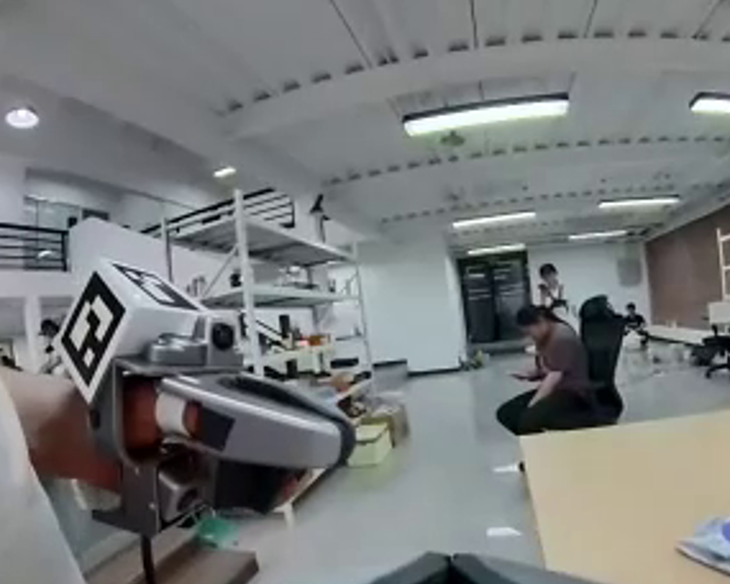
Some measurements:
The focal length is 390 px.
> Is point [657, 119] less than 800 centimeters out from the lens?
Yes.
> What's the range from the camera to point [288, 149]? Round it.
I'd say 398 centimeters.
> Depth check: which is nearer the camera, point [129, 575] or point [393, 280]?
Pretty sure it's point [129, 575].
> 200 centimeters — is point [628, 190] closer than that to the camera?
No.
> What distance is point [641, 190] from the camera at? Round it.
451 centimeters from the camera.
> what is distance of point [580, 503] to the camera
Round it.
Around 57 centimeters.
